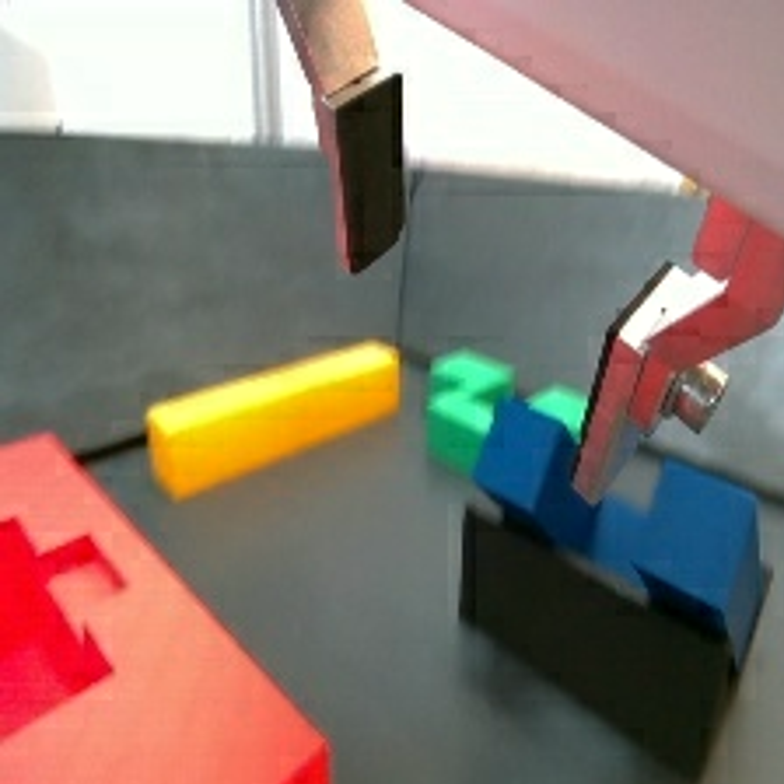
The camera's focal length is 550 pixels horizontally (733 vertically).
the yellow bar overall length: 19.6 cm.
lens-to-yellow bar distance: 35.6 cm.
